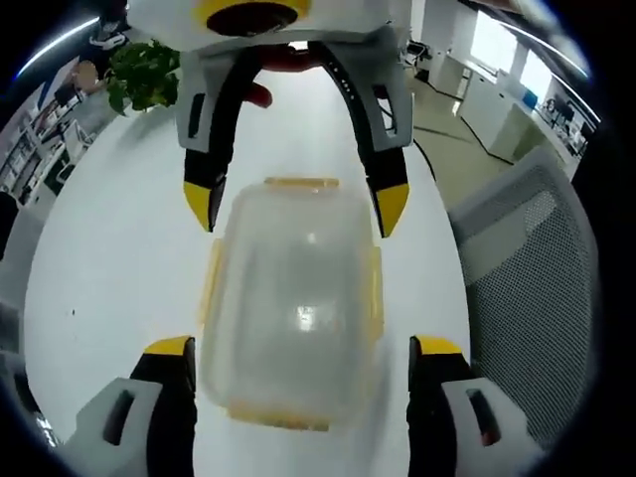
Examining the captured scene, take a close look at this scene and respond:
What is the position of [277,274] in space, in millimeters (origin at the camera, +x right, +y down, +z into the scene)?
(-34, 35, 210)

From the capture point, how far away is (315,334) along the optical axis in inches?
7.17

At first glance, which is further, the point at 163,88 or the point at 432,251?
the point at 163,88

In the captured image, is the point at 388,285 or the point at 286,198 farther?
the point at 286,198

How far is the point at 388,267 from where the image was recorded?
212 millimetres

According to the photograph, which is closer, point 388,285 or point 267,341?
point 267,341

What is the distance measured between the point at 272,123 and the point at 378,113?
0.32 metres

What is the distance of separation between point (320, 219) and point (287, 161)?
11.0 centimetres

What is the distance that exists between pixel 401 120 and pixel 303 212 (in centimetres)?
17.3

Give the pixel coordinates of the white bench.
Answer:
(119, 258)

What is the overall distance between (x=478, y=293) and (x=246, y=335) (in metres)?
0.28

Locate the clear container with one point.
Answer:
(291,308)

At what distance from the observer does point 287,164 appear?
285 mm

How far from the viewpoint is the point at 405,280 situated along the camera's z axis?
0.20m

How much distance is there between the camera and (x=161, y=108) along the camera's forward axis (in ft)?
1.52

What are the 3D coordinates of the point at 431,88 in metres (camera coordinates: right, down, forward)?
(1.970, -2.478, 2.333)

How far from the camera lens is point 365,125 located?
87 millimetres

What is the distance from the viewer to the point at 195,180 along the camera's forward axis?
4.34 inches

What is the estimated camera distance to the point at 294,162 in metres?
0.29
